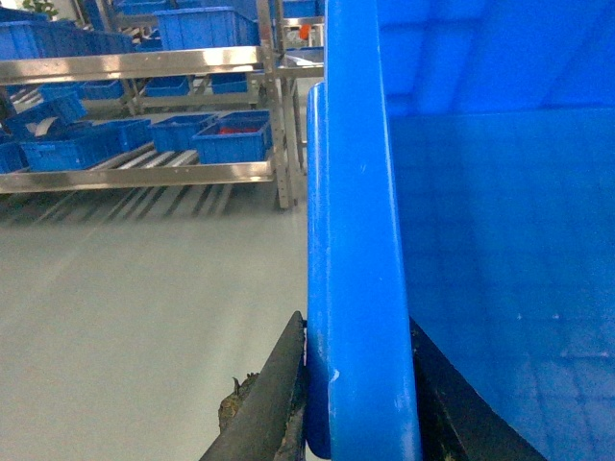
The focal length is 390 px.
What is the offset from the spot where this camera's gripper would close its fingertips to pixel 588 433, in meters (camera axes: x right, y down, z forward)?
(0.130, 0.077, 0.100)

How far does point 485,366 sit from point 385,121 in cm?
17.5

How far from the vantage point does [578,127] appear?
0.267 meters

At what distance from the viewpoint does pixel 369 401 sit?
0.067 metres

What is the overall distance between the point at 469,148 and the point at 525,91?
4.8 cm

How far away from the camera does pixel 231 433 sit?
0.066 meters

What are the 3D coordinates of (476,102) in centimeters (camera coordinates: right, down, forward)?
(10.6, -9.2, 26.1)

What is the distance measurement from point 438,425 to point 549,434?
0.175 meters

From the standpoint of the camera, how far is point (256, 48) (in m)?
1.655

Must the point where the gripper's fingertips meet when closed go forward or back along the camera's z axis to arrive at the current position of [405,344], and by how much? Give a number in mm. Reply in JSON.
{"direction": "back", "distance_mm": 26}

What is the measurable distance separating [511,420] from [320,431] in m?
0.179

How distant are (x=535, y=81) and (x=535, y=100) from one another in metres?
0.019

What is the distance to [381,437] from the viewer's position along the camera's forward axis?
0.064 meters

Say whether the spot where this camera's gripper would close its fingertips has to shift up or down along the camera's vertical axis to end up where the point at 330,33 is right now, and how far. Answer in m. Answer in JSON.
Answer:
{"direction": "up", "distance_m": 0.081}

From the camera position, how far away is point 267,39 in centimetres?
171.4

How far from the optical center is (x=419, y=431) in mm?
76

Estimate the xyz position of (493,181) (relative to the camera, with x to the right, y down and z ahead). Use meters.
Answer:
(0.119, -0.040, 0.264)

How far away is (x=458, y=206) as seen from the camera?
258mm

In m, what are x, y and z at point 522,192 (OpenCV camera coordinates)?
(0.135, -0.031, 0.258)

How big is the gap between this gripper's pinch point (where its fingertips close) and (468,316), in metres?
0.155

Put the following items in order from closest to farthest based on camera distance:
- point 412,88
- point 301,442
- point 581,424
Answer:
point 301,442 → point 581,424 → point 412,88

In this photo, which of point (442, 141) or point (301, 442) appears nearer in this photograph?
point (301, 442)

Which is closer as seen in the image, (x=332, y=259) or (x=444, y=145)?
(x=332, y=259)

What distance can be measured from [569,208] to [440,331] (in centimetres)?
11.9

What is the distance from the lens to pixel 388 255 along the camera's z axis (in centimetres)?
7.8

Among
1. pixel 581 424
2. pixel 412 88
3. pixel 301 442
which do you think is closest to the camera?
pixel 301 442

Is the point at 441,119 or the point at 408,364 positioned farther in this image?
the point at 441,119
